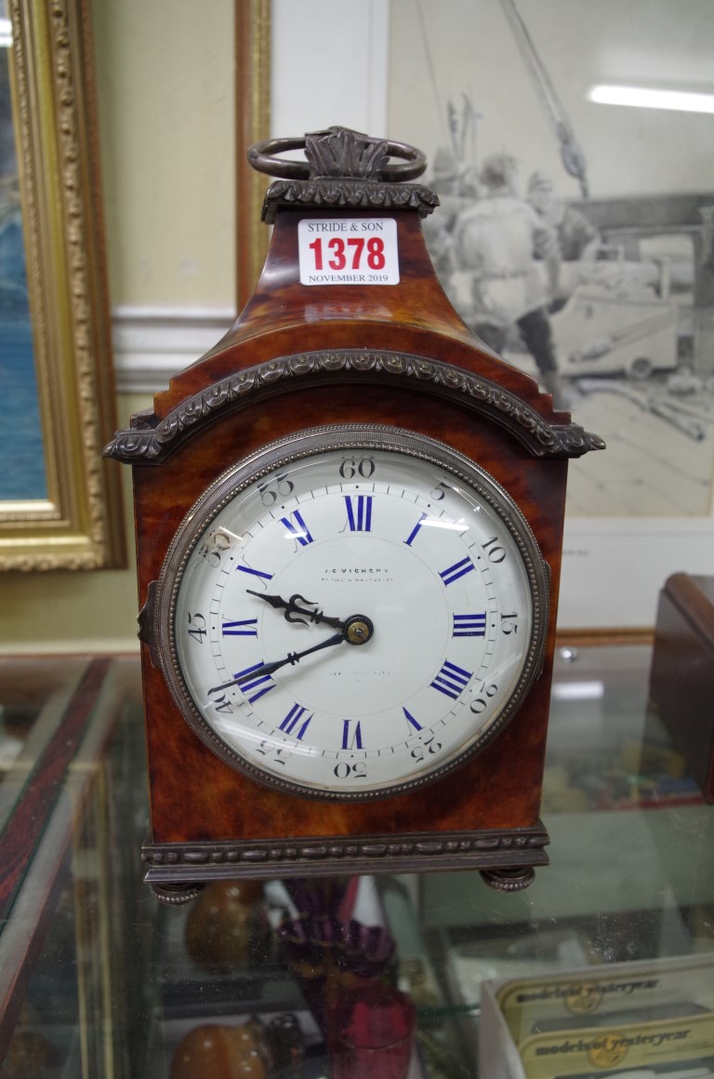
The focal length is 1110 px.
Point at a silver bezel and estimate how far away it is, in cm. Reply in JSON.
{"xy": [298, 453], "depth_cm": 28.9}
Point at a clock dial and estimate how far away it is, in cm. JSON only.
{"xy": [351, 611], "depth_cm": 29.8}
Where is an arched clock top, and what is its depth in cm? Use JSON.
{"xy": [346, 370], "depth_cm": 28.6}
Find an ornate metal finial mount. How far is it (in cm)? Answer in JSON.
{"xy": [343, 172], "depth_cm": 31.0}
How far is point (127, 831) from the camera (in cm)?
37.6
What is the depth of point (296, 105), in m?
0.419
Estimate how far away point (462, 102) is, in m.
0.424
